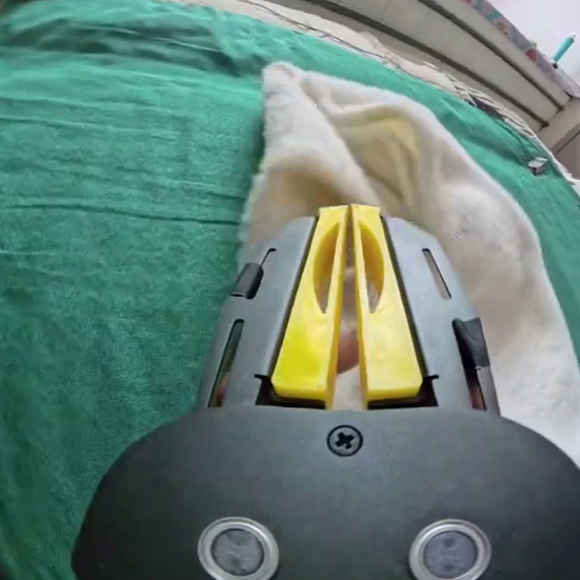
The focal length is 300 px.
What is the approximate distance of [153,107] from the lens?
250 mm

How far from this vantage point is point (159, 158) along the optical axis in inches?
9.14

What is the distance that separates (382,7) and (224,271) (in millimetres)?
1466

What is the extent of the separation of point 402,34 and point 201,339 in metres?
1.606

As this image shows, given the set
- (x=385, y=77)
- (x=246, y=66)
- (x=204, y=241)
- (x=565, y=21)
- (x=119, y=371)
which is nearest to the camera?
(x=119, y=371)

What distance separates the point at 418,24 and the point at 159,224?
1583 millimetres

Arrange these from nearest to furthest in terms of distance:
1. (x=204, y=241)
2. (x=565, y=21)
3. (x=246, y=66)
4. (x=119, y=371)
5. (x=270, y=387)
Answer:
(x=270, y=387) → (x=119, y=371) → (x=204, y=241) → (x=246, y=66) → (x=565, y=21)

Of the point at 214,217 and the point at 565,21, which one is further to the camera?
the point at 565,21

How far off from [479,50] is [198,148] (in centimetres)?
183.3

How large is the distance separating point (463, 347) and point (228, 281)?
0.168 m

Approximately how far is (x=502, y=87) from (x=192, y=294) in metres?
2.255

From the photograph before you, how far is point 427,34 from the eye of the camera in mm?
990

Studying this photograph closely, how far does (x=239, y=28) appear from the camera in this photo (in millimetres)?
344

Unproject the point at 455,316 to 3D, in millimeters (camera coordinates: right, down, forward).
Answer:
(45, 9, 74)

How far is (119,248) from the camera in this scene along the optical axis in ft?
0.645

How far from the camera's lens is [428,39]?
1018 millimetres

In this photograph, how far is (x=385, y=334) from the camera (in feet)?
0.249

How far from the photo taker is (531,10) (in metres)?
1.276

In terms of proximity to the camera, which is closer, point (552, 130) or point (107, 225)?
point (107, 225)

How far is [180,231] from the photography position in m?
0.215

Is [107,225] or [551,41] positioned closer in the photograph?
[107,225]

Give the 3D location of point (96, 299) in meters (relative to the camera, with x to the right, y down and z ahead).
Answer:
(-0.128, 0.013, 0.180)

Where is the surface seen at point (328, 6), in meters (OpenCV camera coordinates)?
(0.104, -1.203, 0.880)
